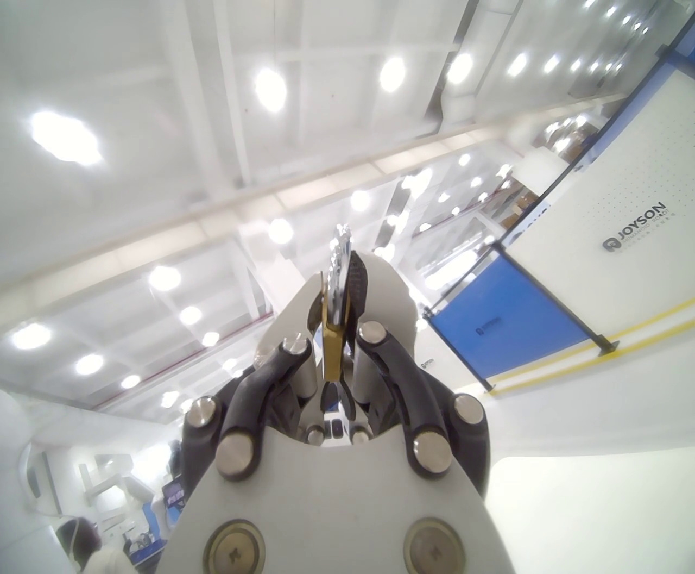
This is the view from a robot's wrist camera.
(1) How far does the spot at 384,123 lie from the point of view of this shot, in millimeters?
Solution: 3695 mm
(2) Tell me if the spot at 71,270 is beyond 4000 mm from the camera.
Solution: no
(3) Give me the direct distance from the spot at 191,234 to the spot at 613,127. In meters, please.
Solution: 3.353 m
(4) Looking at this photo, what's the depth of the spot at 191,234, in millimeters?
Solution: 2651 mm
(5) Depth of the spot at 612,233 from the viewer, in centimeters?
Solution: 152.3 cm
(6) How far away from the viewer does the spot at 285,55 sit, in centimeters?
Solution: 246.9 cm
